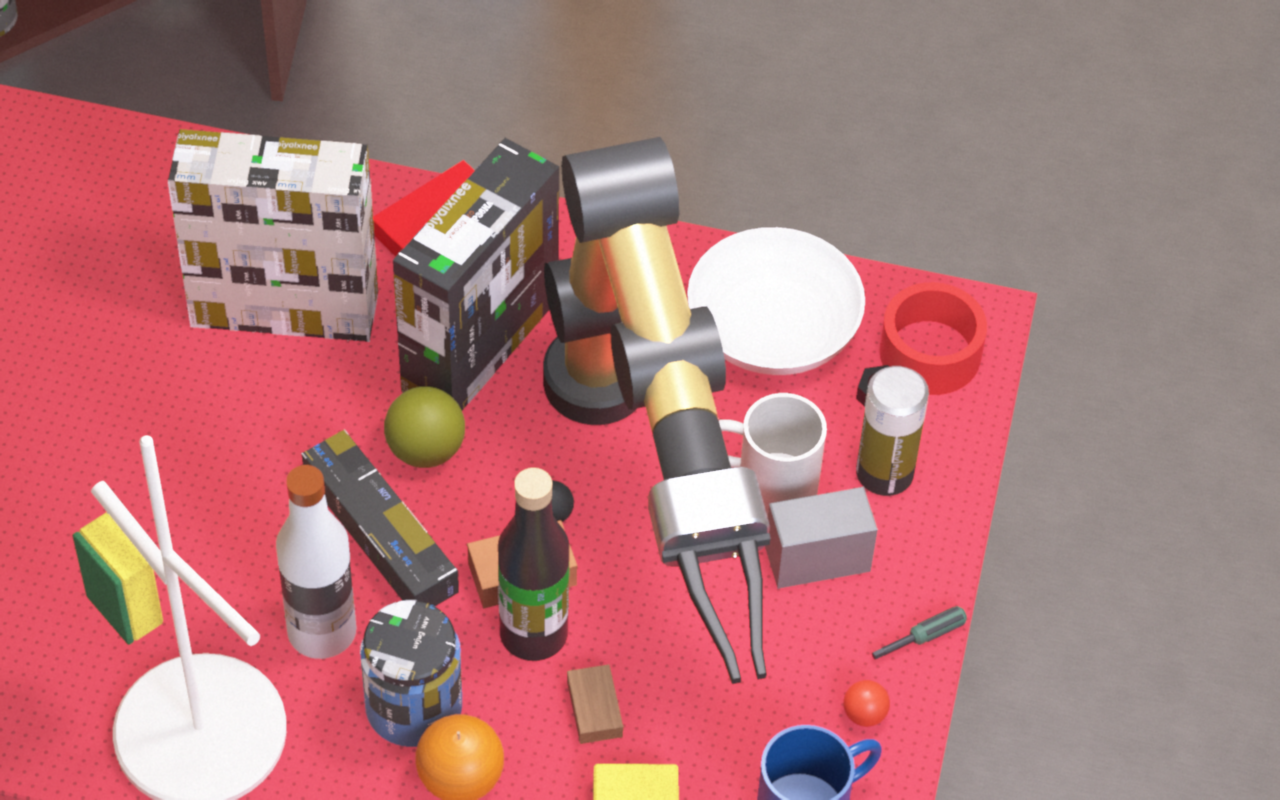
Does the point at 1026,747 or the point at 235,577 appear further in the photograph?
the point at 1026,747

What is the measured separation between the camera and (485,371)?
2.758 m

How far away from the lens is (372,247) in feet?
9.044

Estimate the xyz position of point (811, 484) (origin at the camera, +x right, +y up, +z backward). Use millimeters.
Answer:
(152, -75, -2671)

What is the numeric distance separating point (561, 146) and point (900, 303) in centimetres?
104.9

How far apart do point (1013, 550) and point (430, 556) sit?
3.291 feet

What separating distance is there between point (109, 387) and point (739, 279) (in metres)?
0.594

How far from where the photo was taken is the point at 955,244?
3.674 meters

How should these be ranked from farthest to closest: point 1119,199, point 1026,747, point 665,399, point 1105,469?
1. point 1119,199
2. point 1105,469
3. point 1026,747
4. point 665,399

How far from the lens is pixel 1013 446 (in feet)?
11.487

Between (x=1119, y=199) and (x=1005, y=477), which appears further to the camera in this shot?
(x=1119, y=199)

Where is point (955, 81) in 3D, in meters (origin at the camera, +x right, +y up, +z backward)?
(0.401, 0.405, -3.829)

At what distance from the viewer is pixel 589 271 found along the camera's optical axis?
8.399 ft

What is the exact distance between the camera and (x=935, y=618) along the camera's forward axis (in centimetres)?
261.9

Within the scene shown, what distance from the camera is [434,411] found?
2.668m

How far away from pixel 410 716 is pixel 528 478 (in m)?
0.233

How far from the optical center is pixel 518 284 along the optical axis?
272.5 centimetres
